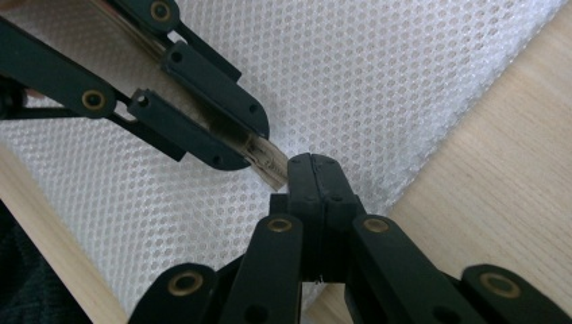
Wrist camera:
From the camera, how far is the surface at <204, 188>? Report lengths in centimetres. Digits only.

11.9

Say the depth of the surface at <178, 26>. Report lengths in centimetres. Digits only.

8.6

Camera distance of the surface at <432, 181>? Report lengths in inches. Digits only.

4.3

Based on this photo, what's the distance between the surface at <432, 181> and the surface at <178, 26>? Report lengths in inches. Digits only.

4.0

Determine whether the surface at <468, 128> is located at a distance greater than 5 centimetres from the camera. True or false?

True.

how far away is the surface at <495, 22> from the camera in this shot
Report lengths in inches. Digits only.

4.3

